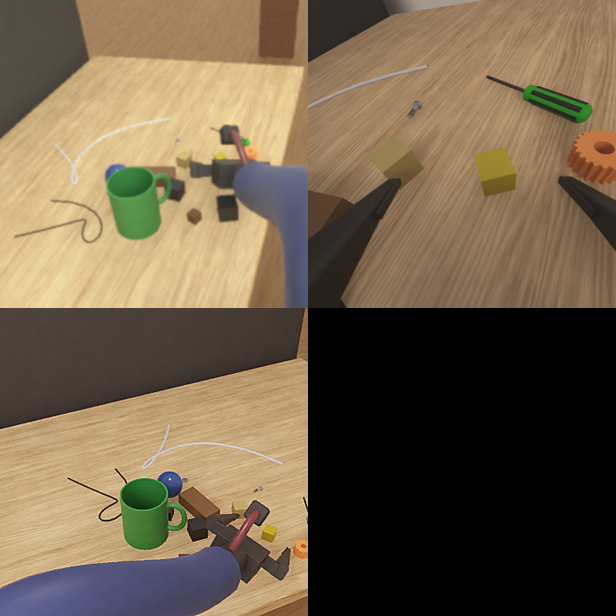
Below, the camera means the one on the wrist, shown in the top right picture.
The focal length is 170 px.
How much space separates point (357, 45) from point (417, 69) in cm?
32.6

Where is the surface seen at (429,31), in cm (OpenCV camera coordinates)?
(-7.5, -28.1, 39.6)

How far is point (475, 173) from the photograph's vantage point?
0.136 m

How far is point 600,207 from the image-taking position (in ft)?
0.269

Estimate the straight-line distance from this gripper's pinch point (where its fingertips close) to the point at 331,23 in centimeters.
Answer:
69.4

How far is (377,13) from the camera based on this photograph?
24.17 inches

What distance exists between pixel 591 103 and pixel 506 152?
0.341 feet

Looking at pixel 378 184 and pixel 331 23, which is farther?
pixel 331 23

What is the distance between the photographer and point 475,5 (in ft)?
1.485

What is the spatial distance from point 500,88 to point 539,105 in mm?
57

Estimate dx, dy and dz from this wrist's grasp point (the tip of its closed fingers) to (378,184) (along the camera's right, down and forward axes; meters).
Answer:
(-0.084, 0.009, 0.035)

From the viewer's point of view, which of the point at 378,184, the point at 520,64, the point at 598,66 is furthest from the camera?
the point at 520,64

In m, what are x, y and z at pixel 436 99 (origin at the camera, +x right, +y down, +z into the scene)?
(-0.032, -0.068, 0.214)

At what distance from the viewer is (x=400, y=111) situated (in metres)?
0.214

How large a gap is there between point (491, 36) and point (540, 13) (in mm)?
110

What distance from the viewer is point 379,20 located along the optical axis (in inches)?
24.64

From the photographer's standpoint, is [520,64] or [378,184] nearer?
[378,184]

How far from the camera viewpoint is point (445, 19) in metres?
0.432

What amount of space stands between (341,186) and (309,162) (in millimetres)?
70

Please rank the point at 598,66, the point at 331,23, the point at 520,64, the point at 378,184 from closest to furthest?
the point at 378,184, the point at 598,66, the point at 520,64, the point at 331,23

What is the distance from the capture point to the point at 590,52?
0.204m

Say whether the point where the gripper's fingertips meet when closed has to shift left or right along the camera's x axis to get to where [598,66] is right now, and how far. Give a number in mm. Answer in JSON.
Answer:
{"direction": "right", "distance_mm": 133}

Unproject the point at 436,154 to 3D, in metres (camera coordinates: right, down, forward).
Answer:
(-0.023, 0.000, 0.157)

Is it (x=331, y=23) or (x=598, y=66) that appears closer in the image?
(x=598, y=66)

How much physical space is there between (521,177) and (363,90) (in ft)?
0.905

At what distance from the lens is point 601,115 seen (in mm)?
143
